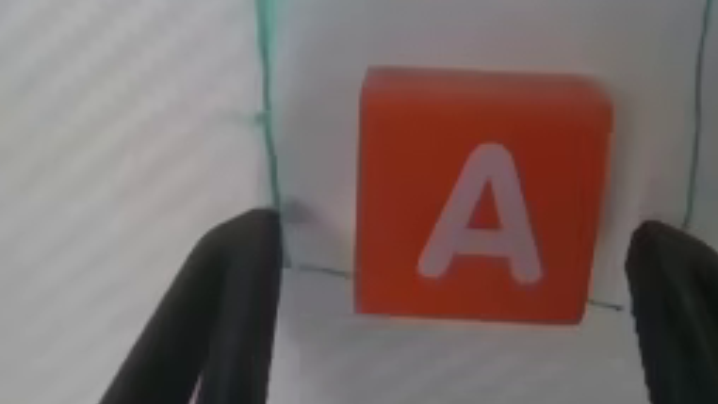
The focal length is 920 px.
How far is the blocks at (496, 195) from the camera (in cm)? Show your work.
Physical span ~ 2.9 cm
Edges: (361, 189), (601, 201)
Apparent span = sqrt((601 - 361)**2 + (201 - 189)**2) = 240 px
Distance = focal length * physical span / apparent span = 920 * 2.9 / 240 = 11.1 cm
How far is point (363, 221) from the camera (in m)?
0.115
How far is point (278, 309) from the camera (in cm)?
13.6
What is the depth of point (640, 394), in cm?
14.0
